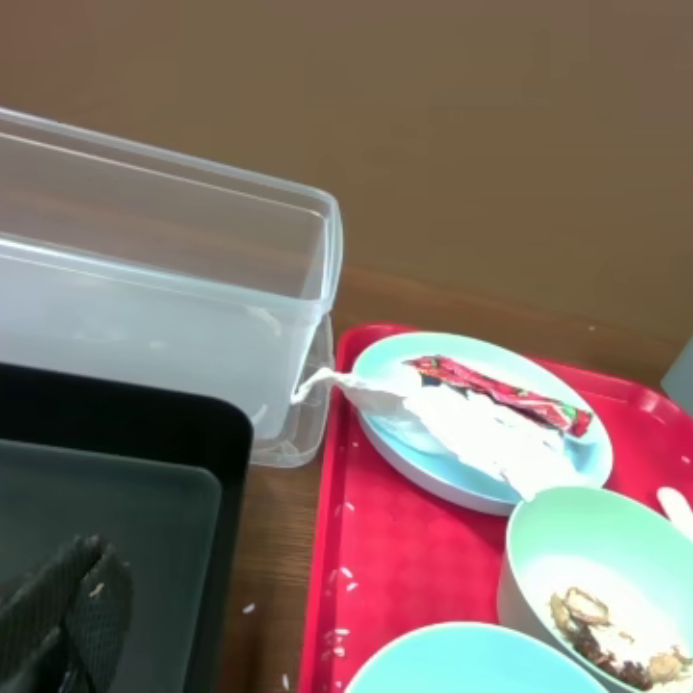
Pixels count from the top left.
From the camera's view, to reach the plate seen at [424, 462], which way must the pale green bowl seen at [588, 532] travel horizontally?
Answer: Left
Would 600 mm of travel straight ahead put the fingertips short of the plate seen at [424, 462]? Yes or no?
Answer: No
